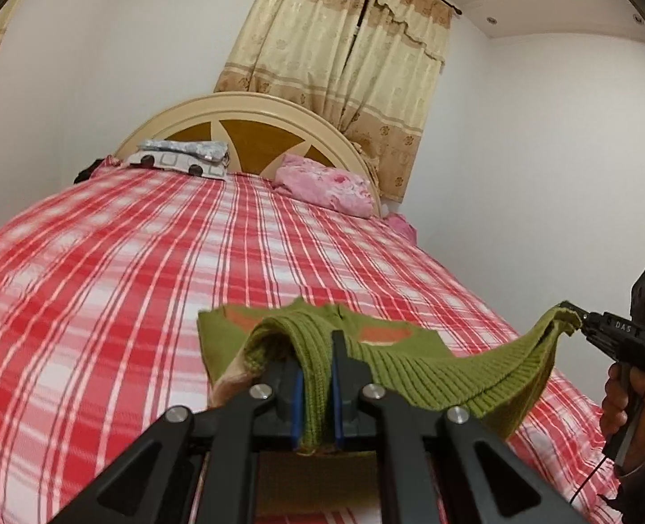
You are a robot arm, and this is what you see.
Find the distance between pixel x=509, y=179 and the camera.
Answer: About 56.7 in.
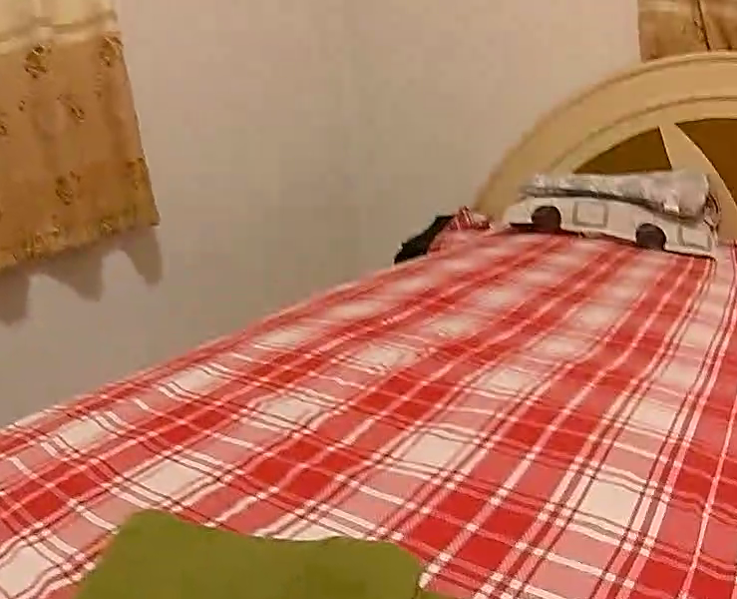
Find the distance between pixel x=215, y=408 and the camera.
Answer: About 24.6 in.
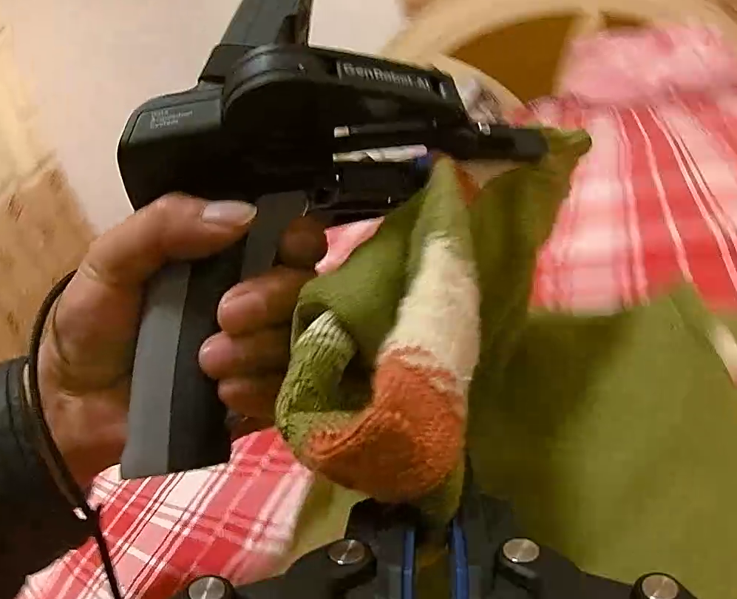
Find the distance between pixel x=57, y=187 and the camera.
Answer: About 52.9 in.
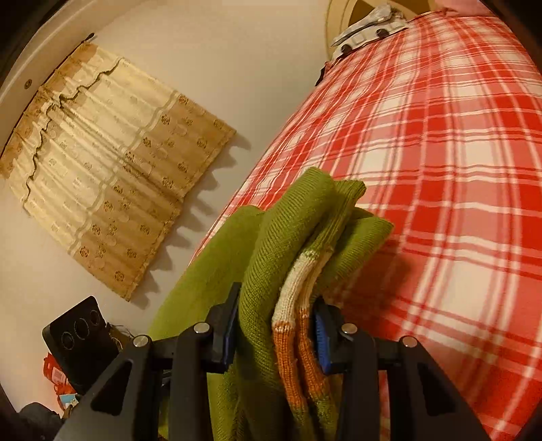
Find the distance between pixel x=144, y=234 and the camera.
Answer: About 47.8 in.
